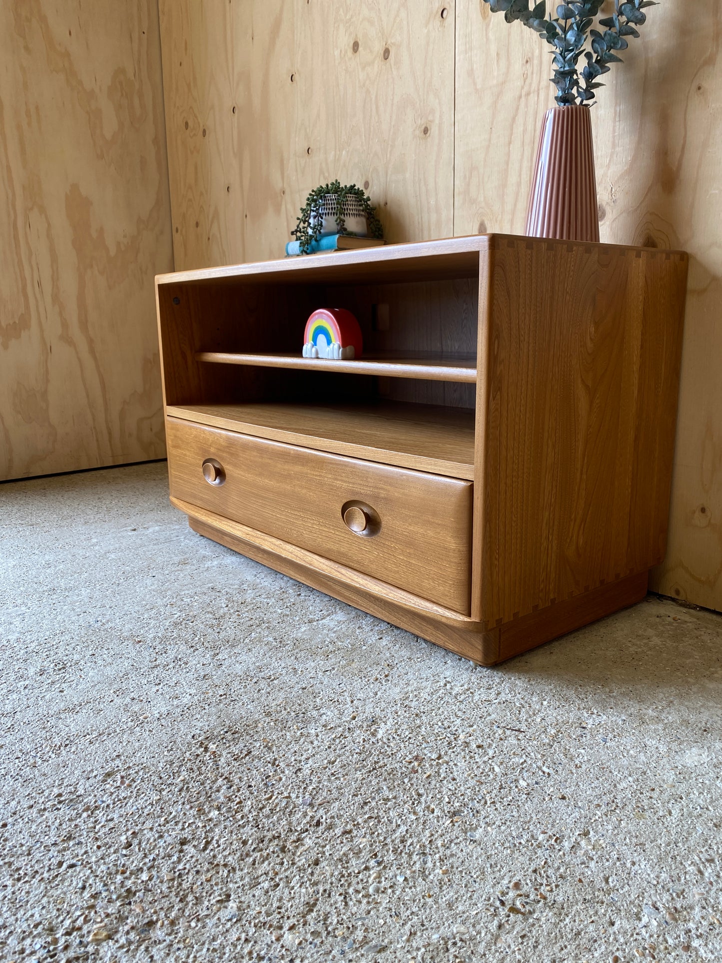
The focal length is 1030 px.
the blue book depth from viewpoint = 2.0 m.
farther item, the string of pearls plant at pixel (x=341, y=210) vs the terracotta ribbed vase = The string of pearls plant.
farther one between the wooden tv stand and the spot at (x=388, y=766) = The wooden tv stand.
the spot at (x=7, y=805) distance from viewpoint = 1.2 m.
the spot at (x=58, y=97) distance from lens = 2.6 m.
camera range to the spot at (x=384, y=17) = 2.0 m.
